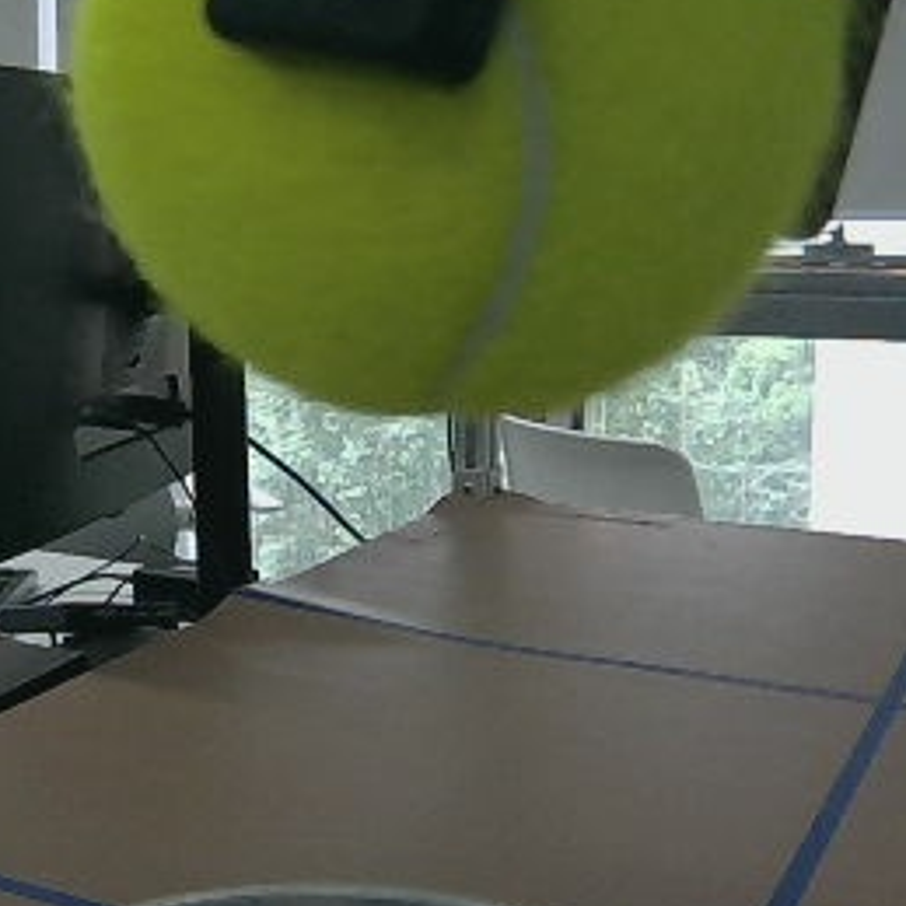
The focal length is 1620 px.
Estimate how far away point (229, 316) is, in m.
0.133
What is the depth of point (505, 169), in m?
0.120
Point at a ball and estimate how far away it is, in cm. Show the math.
Position in the image: (494, 243)
Edge pixels: (76, 80), (843, 31)
Span in pixels = sqrt((843 - 76)^2 + (80 - 31)^2) = 769 px
Physical span ≈ 6.1 cm
Distance from the camera = focal length * physical span / span in pixels = 1620 * 6.1 / 769 = 12.9 cm
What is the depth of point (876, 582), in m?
1.100
